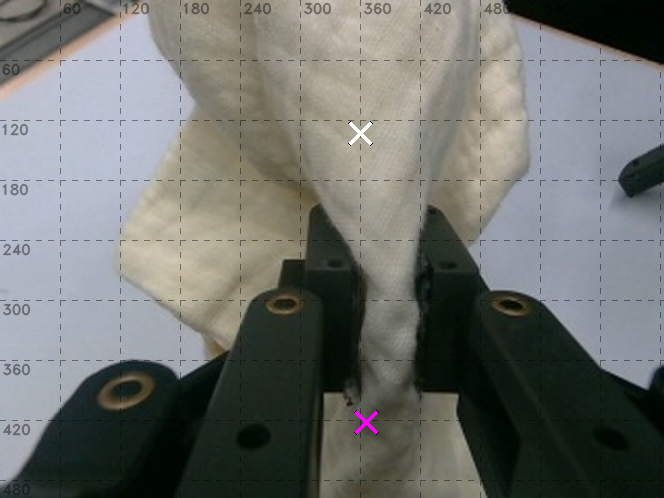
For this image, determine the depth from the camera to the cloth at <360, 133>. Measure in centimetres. 8.7
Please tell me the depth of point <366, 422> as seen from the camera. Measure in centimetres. 9.5
